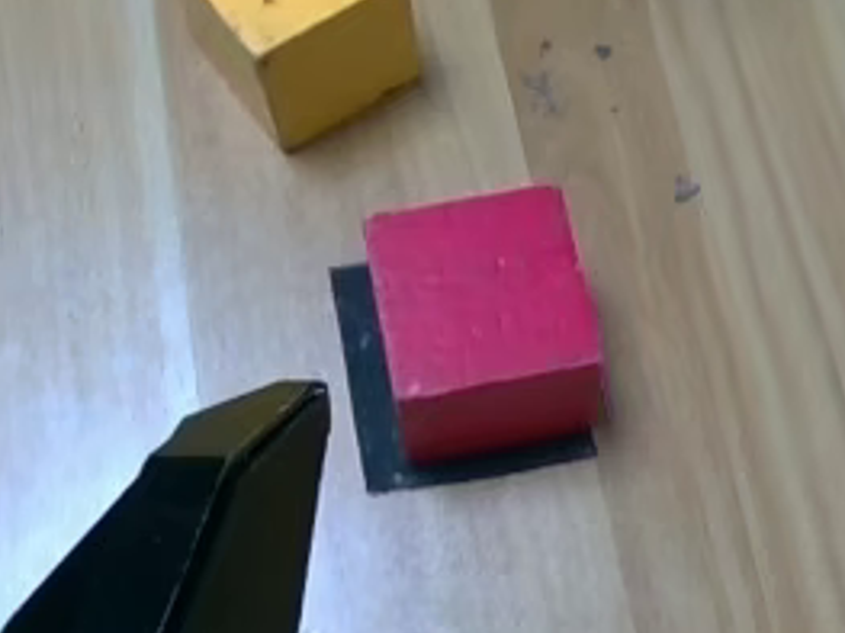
I'm wondering whether the red block at x=486, y=313 is less wide than 0.02 m.
(a) Yes (b) No
b
What depth would a depth sensor at the camera report for the red block at x=486, y=313?
(a) 1.025 m (b) 0.501 m (c) 0.245 m (d) 2.096 m
c
